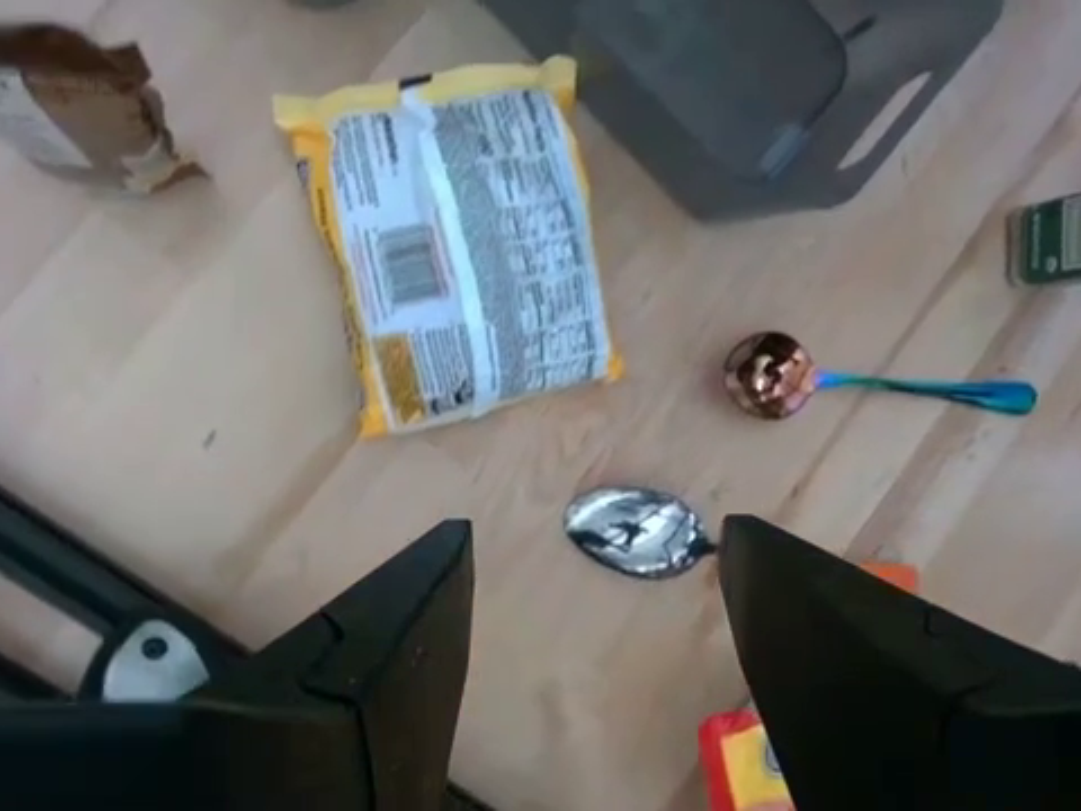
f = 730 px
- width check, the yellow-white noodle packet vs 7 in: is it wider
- no
